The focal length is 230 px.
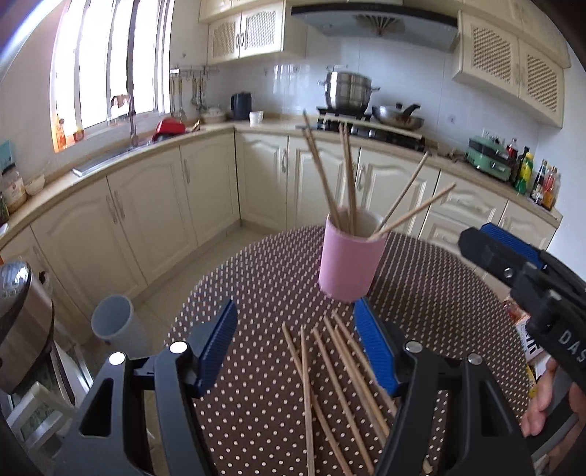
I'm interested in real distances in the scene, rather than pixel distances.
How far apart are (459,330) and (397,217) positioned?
0.882m

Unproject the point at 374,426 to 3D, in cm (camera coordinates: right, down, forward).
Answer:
(8.1, 18.3, 16.3)

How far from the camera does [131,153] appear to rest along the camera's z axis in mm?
759

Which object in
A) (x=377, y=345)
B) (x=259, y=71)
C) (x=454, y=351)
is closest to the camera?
(x=377, y=345)

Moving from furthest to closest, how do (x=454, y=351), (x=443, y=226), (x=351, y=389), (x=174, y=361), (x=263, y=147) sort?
(x=263, y=147), (x=443, y=226), (x=454, y=351), (x=351, y=389), (x=174, y=361)

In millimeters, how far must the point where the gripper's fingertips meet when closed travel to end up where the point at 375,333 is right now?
55

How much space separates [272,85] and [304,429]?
2007 millimetres

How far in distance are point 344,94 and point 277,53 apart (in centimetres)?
61.5

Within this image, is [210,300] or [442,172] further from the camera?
[442,172]

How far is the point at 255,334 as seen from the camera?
0.259 meters

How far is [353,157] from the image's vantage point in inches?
39.58

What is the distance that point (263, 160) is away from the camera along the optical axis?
1272 mm

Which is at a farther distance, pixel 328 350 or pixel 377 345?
pixel 328 350

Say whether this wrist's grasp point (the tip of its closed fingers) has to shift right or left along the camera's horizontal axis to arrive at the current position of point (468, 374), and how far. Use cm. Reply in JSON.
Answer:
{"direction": "right", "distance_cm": 6.3}

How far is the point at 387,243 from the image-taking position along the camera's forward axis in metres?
0.421

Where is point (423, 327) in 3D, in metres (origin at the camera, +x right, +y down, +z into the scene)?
(0.181, 0.116, 0.265)

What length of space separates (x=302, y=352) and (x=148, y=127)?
5.543 feet

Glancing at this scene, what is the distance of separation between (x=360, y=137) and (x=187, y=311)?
1.038 metres

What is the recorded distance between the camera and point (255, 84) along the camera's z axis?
5.060 feet

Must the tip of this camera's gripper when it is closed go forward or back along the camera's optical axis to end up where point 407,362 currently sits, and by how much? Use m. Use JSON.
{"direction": "back", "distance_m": 0.062}

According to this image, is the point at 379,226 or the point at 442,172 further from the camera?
the point at 442,172

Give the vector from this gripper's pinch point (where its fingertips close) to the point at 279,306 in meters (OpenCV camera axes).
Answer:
(-0.020, 0.047, 0.165)

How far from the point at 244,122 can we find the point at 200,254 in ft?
3.056

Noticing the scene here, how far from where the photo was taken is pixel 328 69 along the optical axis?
103.3 cm

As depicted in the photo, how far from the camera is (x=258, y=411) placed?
18.2 cm

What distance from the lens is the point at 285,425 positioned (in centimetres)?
17.1

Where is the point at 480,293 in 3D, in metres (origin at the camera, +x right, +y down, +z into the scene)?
(0.346, 0.089, 0.308)
